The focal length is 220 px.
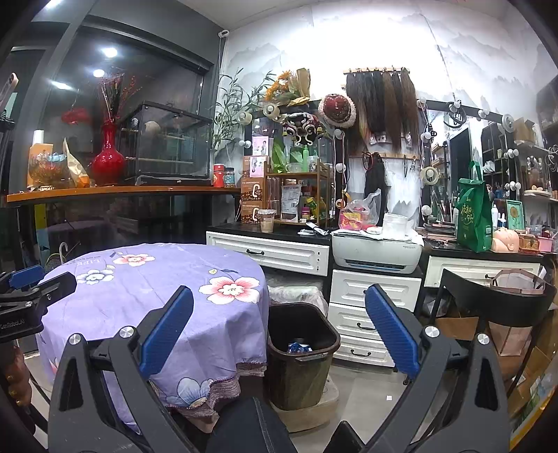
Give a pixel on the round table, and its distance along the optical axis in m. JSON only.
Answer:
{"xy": [157, 293], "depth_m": 0.439}

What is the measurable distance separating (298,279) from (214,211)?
3.545 feet

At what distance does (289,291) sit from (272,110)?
119.4 cm

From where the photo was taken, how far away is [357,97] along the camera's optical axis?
1.127m

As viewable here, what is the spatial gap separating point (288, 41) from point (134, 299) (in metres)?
2.055

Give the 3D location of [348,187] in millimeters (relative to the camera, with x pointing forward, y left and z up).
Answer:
(1279, -432, 234)

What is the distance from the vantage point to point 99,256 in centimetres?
63.7

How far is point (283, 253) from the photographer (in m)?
1.088

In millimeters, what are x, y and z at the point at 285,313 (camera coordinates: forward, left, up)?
(768, -24, -334)

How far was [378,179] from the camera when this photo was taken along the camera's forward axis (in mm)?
1140

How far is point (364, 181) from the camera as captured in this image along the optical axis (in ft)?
4.066

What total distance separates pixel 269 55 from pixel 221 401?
2.162m

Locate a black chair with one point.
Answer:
(495, 303)

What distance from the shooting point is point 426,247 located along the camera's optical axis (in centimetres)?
79.4

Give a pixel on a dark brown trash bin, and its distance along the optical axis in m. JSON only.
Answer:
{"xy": [302, 345], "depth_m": 0.706}

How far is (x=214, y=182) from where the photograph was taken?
1442 millimetres

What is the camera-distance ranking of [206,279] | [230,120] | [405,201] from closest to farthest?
[206,279], [405,201], [230,120]

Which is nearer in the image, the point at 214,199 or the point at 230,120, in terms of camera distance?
the point at 230,120

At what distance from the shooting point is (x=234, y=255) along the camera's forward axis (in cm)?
79.5

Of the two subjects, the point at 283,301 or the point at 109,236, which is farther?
the point at 109,236

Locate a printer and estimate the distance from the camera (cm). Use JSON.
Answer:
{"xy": [377, 253], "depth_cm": 84.1}
